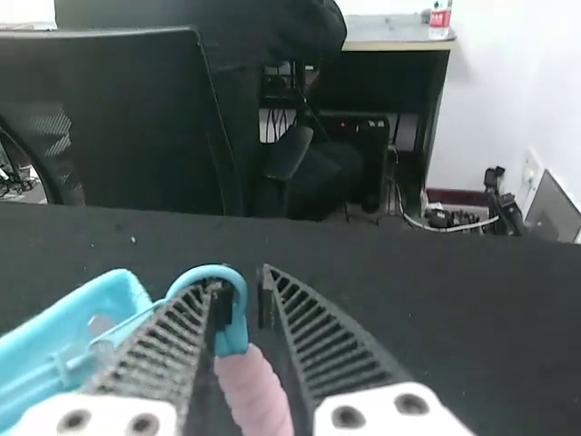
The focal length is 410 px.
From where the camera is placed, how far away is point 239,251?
15.21 inches

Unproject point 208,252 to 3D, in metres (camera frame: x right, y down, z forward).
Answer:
(-0.073, 0.036, 0.388)

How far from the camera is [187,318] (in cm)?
10.5

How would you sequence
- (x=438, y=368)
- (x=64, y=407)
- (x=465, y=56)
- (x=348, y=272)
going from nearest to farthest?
(x=64, y=407)
(x=438, y=368)
(x=348, y=272)
(x=465, y=56)

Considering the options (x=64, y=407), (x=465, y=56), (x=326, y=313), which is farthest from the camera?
(x=465, y=56)

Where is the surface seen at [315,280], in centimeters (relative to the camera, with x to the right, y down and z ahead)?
(2.5, 5.6, 34.9)

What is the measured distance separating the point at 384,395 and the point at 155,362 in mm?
48

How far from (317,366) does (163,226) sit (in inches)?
14.26

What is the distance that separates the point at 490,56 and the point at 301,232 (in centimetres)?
115.1

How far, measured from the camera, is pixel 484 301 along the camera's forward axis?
0.314 m

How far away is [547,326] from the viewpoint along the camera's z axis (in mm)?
290

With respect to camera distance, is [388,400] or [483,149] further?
[483,149]

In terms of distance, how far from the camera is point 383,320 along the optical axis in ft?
1.014

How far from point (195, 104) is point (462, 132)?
1.075 metres

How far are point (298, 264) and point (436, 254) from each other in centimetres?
12.1

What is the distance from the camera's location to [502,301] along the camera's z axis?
313mm

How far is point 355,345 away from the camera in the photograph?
0.310 feet

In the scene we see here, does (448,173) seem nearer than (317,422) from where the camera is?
No

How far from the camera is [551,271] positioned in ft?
1.092

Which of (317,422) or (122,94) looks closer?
(317,422)

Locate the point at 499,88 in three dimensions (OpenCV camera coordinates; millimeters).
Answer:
(658, -386, 1269)

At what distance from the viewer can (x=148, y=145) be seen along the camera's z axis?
66.9 centimetres

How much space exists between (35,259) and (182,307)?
36.2 cm
